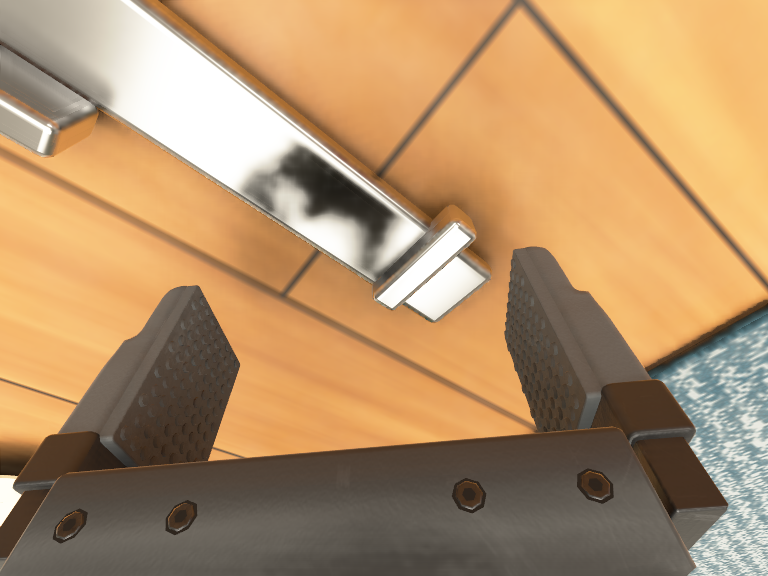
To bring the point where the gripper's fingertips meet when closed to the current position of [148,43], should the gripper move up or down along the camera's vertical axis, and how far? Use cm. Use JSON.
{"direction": "up", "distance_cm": 7.1}

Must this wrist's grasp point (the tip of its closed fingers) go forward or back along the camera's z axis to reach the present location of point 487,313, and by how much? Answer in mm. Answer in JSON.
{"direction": "forward", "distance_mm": 46}

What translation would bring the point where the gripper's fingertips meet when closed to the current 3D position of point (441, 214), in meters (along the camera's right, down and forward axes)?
(0.027, -0.033, 0.006)

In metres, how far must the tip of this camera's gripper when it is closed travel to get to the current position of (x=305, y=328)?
0.06

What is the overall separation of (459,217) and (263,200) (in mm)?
64

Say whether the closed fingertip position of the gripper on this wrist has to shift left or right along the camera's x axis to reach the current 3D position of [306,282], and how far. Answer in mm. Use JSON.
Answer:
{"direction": "left", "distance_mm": 25}

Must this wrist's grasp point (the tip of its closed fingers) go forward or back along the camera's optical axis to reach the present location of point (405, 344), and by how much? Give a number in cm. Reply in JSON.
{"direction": "forward", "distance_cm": 5.7}

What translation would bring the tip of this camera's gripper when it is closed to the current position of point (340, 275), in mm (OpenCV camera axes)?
(-10, -13, 31)

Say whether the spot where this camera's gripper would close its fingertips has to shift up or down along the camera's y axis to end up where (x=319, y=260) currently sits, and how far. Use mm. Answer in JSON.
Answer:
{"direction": "up", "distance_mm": 19}

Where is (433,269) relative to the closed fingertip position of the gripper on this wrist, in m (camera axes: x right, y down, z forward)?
(0.025, -0.015, 0.008)

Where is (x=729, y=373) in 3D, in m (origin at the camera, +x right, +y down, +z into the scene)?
(0.169, 0.042, 0.195)

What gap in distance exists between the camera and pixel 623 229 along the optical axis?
15.2 cm

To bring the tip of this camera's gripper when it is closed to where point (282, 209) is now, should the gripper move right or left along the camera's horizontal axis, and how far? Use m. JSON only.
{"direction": "left", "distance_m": 0.026}

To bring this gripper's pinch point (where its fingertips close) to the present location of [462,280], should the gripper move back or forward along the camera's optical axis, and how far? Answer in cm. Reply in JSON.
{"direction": "forward", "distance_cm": 2.2}

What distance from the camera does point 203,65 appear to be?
106mm

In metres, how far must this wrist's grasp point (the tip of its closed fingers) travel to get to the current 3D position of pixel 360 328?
0.05

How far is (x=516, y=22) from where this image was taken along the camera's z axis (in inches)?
4.31

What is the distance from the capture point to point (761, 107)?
0.12 metres

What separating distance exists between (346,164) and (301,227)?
0.090 feet

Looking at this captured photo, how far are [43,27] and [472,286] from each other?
0.481 ft
